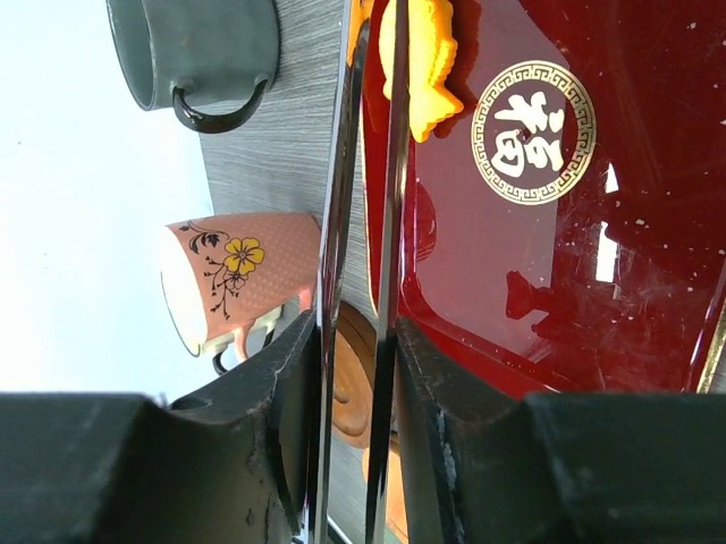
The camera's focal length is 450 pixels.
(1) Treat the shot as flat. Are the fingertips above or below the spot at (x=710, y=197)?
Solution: below
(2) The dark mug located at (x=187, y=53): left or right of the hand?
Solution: left
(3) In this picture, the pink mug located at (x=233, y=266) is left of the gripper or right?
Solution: left
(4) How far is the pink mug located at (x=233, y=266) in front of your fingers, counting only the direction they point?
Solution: 3.8 in
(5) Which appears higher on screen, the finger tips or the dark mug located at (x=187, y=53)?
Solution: the dark mug located at (x=187, y=53)
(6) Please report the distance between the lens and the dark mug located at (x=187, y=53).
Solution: 10.3 in
